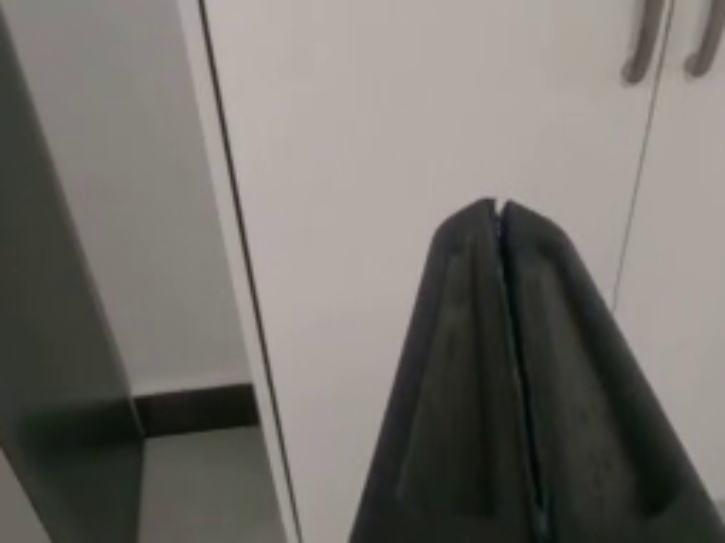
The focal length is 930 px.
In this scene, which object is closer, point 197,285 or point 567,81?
point 567,81

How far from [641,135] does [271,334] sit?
0.270 meters

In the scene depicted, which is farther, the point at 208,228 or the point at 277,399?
the point at 208,228

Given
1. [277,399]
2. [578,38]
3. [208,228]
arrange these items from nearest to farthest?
1. [578,38]
2. [277,399]
3. [208,228]

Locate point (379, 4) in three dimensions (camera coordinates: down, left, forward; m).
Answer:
(-0.134, -0.009, 0.472)

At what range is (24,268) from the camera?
75.2 centimetres

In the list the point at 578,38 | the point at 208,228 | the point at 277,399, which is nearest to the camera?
the point at 578,38

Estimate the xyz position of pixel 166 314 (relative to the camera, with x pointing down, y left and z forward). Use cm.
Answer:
(4.6, 21.1, 103.5)

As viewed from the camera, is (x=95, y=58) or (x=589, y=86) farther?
(x=95, y=58)

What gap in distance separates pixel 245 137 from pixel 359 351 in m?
0.204

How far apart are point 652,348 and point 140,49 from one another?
0.486 m

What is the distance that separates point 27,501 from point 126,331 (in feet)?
1.084

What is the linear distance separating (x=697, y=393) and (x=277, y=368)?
35.9 cm

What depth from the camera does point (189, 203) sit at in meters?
0.923

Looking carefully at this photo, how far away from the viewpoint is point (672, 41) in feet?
1.684

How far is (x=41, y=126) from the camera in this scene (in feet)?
2.751

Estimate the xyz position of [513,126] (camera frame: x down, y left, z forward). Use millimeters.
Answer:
(-84, -88, 539)

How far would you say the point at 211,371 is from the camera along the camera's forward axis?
111.3 centimetres

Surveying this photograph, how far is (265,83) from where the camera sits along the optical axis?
0.494 m

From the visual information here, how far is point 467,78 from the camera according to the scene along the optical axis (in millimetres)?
511

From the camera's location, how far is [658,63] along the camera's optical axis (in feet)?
1.716

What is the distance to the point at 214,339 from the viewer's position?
107.0 centimetres

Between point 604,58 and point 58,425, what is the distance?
54.0 centimetres
